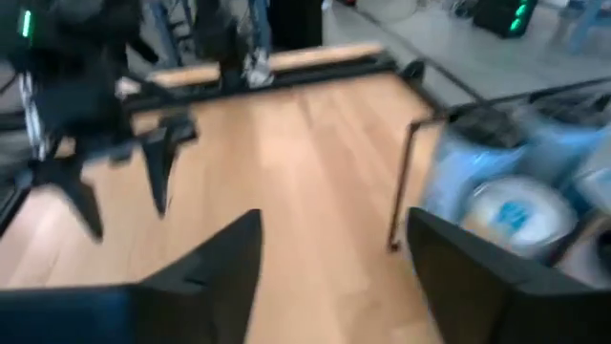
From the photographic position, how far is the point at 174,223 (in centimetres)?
43.3

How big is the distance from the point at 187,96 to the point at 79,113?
41.9 cm

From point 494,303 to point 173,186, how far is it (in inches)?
19.29

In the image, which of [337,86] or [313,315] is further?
[337,86]

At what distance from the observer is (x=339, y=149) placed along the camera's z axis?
1.741 feet

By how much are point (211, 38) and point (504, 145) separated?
54.1cm

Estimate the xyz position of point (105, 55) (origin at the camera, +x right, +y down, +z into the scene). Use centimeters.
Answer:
(-20.5, -12.0, 31.8)

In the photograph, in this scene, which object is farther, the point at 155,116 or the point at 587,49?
the point at 587,49

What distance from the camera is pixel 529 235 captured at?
0.18 metres

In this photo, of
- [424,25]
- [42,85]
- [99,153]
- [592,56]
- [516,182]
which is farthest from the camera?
[424,25]

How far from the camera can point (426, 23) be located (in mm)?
3309

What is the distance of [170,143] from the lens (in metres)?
0.32

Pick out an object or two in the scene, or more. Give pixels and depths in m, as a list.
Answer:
- cans (510,206): 0.196 m

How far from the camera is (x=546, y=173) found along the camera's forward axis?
0.23 metres

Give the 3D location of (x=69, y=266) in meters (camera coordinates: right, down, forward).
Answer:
(-0.300, 0.120, 0.392)

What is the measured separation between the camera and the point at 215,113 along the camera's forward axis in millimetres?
642

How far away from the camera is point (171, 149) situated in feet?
1.06

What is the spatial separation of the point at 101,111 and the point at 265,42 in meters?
1.91
